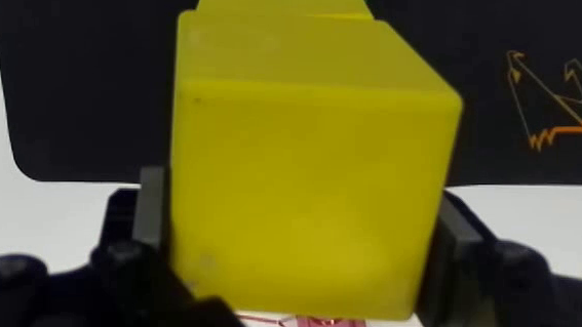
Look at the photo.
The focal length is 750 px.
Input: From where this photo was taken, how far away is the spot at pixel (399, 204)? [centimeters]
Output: 15
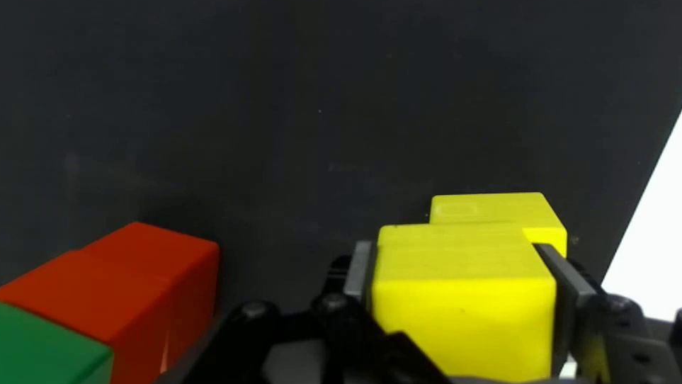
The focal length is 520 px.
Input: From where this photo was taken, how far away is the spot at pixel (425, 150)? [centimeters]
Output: 25
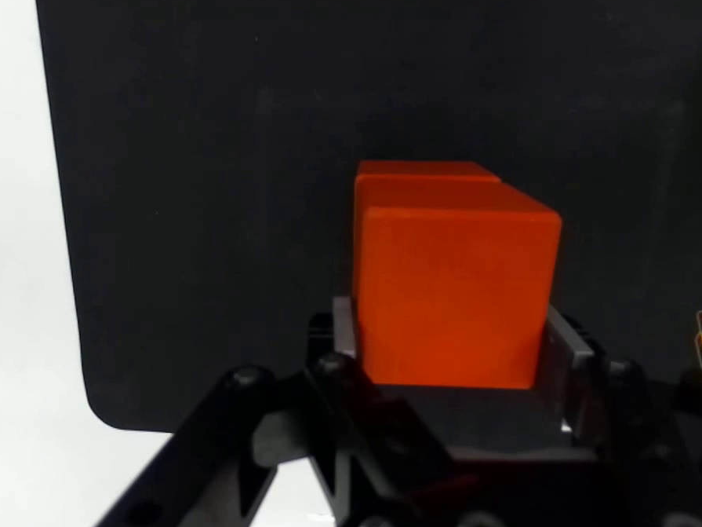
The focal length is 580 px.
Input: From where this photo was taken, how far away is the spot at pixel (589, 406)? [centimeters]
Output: 12
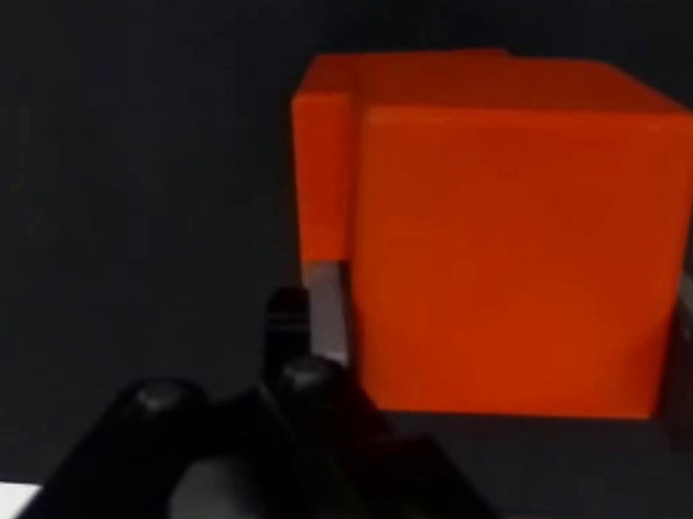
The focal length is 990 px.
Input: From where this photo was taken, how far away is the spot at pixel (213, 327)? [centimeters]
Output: 30
